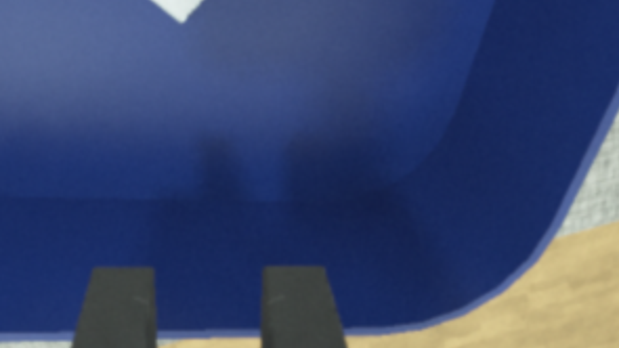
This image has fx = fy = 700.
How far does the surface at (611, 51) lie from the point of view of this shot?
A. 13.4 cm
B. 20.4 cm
B

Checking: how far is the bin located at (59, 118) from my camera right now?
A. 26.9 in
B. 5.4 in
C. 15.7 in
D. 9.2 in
D

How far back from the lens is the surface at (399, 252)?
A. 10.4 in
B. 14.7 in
A

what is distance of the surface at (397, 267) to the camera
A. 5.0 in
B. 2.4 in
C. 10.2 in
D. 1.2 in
C

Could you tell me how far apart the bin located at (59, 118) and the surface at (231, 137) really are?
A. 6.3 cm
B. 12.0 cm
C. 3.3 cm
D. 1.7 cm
A

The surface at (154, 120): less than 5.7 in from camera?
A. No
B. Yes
A

